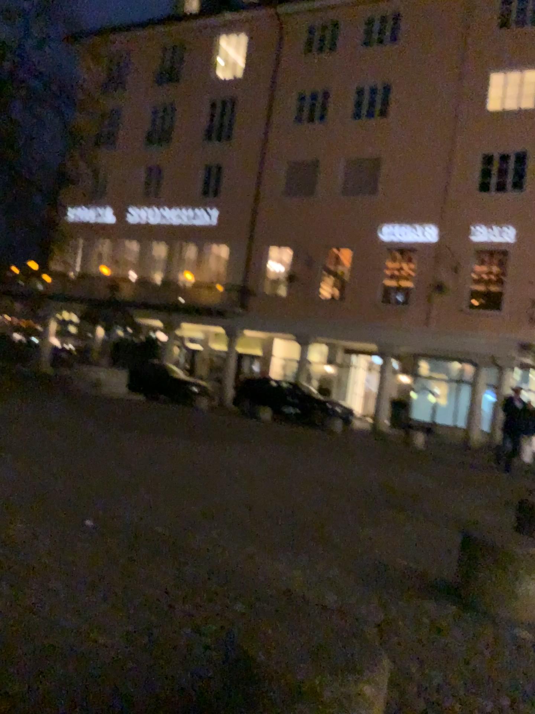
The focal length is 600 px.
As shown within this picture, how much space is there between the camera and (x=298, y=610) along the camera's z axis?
1.93 metres

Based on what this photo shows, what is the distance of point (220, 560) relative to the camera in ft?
11.1

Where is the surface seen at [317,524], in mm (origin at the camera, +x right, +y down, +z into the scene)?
(389, 1331, 4539)

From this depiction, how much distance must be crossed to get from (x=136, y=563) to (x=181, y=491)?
1746mm

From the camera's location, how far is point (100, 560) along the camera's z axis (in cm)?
310

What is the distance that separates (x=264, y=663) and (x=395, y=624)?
1523 mm

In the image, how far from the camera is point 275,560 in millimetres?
3531

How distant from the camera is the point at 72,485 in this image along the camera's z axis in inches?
177

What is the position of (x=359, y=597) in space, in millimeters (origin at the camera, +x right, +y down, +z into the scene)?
(495, 1318, 3178)

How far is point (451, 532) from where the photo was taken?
4918mm

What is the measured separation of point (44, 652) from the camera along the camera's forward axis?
2.18 m

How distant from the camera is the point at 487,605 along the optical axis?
131 inches

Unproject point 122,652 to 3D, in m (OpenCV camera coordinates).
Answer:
(-0.54, 1.14, 2.25)

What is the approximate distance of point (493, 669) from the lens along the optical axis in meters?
2.58
